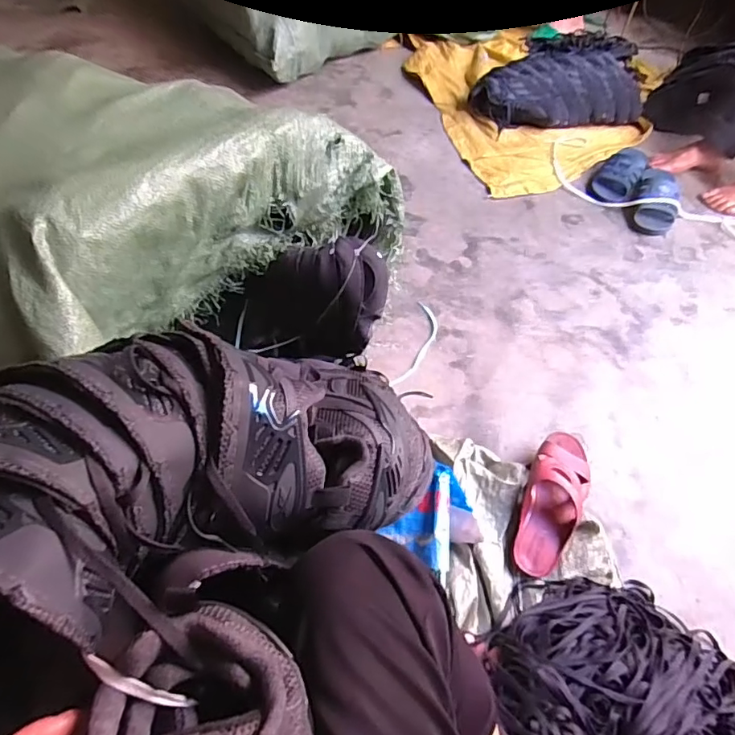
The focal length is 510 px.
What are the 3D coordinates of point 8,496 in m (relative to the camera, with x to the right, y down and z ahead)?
(-0.203, 0.073, 0.290)

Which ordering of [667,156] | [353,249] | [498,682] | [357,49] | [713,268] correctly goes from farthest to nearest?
[357,49], [667,156], [713,268], [353,249], [498,682]

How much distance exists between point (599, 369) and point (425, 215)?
1.878 ft

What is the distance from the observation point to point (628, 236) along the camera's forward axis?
124.1cm

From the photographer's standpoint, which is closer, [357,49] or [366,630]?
[366,630]

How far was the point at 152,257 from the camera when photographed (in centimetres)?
74.3

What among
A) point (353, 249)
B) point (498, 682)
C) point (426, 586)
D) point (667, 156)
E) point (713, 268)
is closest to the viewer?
point (426, 586)

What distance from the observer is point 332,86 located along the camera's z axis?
5.418 feet

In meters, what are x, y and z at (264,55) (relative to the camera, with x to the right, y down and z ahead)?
(-0.306, -0.923, 1.520)

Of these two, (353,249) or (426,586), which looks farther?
(353,249)

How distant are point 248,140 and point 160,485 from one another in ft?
1.948

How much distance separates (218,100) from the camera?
0.824 m

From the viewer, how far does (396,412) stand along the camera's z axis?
47.7cm

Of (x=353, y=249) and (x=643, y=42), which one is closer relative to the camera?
(x=353, y=249)

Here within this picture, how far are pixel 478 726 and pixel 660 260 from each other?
1.128 metres

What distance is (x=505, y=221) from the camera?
125.5cm

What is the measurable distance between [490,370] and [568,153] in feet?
2.673

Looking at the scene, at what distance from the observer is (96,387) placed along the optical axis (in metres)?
0.325

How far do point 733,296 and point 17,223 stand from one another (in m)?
1.335

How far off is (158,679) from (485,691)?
0.254 meters

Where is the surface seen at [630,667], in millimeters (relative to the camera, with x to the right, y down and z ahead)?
(321, 366, 627)

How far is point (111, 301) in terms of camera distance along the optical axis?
70.8cm

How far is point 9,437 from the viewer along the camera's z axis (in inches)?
11.77
